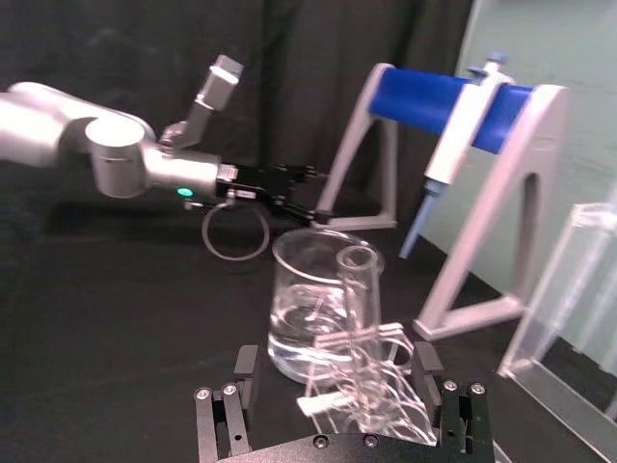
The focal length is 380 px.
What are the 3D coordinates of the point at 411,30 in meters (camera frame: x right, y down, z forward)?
(0.245, -0.479, 0.893)

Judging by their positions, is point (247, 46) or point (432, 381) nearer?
point (432, 381)

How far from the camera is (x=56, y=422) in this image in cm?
29.0

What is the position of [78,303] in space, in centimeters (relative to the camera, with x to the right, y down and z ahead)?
(-25.0, 7.7, 41.0)

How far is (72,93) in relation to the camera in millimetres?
763

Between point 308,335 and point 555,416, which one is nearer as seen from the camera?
point 308,335

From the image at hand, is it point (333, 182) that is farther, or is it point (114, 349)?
point (333, 182)

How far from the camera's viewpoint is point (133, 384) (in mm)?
328

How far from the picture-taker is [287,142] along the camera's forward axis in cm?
95.0

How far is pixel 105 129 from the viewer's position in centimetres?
43.2

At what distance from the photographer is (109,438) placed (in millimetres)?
284

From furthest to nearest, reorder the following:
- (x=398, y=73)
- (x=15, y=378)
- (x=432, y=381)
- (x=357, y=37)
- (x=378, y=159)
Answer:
(x=378, y=159)
(x=357, y=37)
(x=398, y=73)
(x=15, y=378)
(x=432, y=381)

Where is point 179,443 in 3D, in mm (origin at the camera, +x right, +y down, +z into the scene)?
(-98, 161, 287)

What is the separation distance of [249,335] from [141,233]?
0.883 feet

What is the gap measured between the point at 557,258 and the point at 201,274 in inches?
15.42

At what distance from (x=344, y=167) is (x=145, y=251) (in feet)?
1.08

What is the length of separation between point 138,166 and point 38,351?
220 millimetres

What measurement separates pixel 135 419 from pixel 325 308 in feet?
0.58

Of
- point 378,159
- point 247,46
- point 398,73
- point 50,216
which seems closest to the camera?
point 398,73

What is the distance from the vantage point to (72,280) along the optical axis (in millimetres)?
444

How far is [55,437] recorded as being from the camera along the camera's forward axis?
0.28m

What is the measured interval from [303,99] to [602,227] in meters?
0.72

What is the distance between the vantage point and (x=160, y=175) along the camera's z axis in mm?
451
